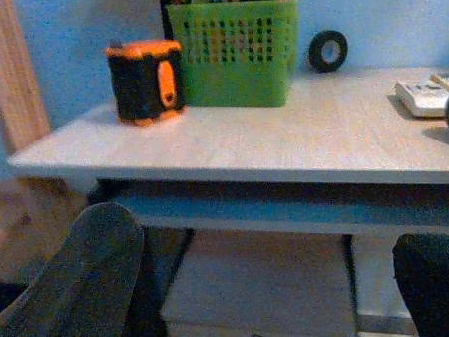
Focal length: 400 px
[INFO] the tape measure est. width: 84 mm
